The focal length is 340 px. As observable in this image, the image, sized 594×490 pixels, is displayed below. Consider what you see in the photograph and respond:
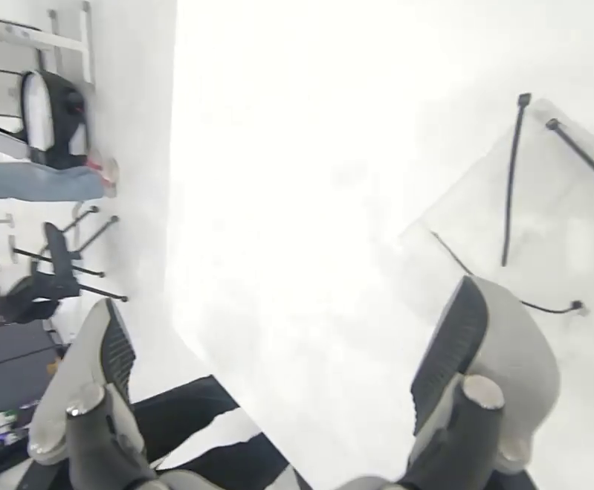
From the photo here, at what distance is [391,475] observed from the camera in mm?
273

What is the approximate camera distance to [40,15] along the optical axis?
8.520ft

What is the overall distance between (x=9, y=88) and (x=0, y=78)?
84 mm

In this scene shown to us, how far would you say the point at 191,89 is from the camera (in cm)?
39.6

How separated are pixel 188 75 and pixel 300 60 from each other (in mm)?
173

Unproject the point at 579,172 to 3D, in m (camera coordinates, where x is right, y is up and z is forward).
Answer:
(0.142, 0.035, 0.182)

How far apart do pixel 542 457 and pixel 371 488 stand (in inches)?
8.56

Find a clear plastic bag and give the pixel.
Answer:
(584, 237)

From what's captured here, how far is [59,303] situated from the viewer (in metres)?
2.25

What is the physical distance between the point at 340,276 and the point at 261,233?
10.3 centimetres

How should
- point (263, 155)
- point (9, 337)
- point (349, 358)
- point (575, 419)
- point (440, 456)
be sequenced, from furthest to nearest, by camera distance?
point (9, 337) > point (263, 155) > point (349, 358) > point (575, 419) > point (440, 456)

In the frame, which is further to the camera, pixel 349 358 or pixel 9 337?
pixel 9 337

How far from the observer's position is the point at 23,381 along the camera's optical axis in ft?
11.48

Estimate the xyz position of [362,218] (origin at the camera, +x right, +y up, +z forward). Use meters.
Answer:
(0.050, 0.019, 0.267)

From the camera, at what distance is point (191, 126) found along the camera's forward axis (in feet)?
1.33

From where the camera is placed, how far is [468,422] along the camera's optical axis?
0.07m

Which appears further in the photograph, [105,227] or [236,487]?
[105,227]

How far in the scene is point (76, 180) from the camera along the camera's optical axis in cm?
223.5
